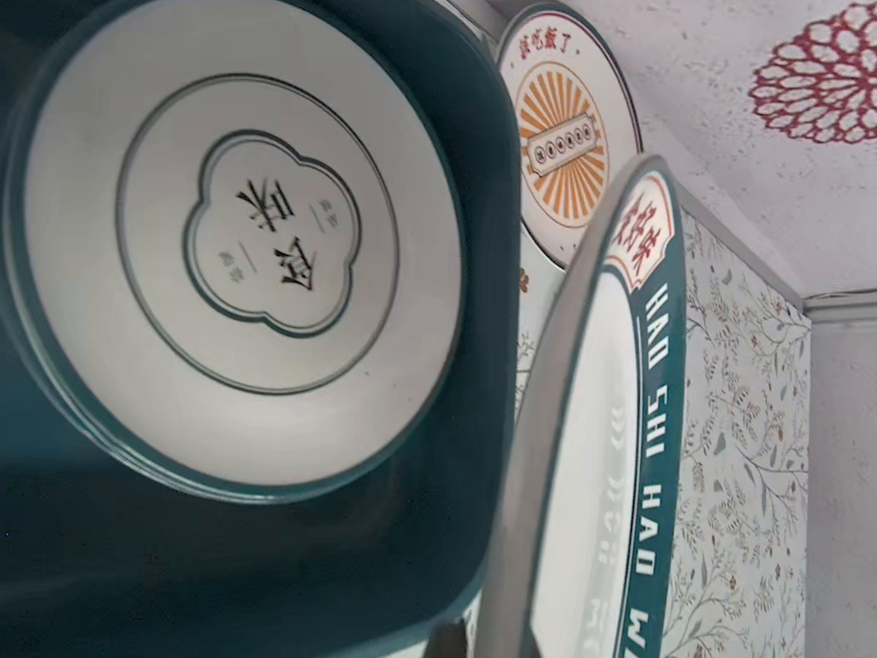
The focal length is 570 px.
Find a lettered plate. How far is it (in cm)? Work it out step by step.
Position in the image: (228, 213)
Endpoints: (1, 240), (460, 240)
Apparent size = 460 - 1 = 459 px
Actual size: about 17.1 cm
Distance from the camera = focal length * actual size / apparent size = 570 * 17.1 / 459 = 21.2 cm
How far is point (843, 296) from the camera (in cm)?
83.7
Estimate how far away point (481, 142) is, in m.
0.287
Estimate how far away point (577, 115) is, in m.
0.435
